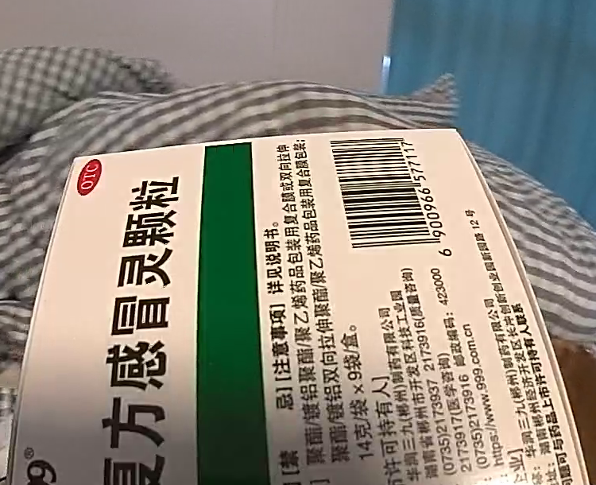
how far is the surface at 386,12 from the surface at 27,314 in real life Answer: approximately 1218mm
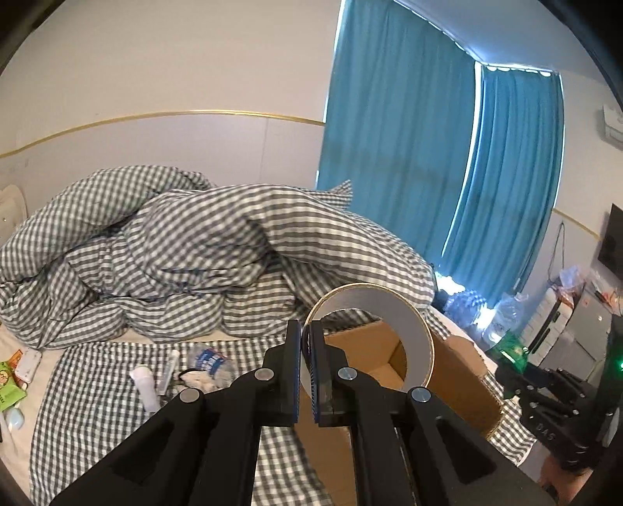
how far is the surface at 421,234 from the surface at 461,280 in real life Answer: approximately 683mm
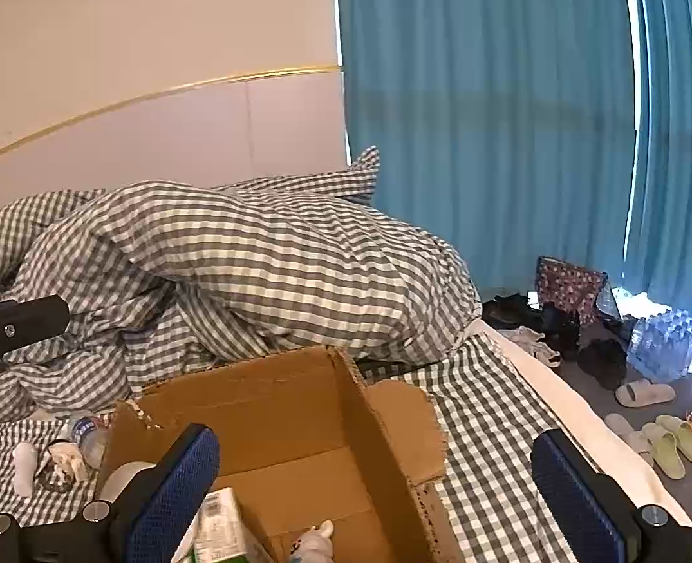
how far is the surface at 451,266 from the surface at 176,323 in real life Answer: approximately 413mm
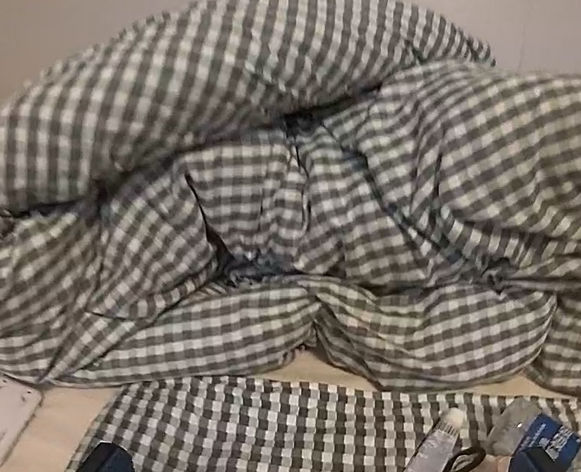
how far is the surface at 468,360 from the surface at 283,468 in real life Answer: approximately 210mm
